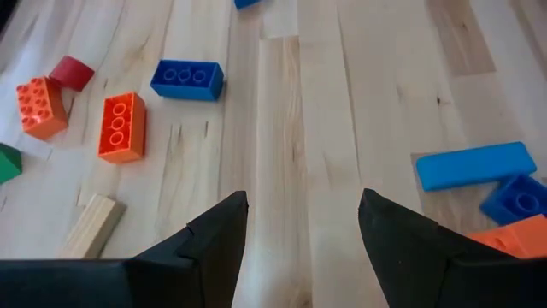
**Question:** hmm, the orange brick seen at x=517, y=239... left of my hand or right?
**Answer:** right

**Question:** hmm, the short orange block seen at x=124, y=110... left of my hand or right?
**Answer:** left

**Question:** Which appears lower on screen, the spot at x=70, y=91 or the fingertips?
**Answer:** the fingertips

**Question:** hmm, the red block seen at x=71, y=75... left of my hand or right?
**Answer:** left

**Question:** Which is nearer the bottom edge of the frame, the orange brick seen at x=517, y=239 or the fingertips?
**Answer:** the orange brick seen at x=517, y=239

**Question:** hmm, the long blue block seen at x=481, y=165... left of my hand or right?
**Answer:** right

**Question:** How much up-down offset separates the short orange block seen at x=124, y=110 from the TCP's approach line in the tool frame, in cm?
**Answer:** up 0.7 centimeters

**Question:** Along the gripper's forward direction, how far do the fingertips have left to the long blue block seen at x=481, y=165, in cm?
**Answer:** about 9.3 centimeters

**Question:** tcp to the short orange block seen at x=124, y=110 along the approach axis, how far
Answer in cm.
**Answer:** about 16.5 centimeters

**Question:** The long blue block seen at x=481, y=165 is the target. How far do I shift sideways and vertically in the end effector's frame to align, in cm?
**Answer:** right 14.2 centimeters / down 2.0 centimeters

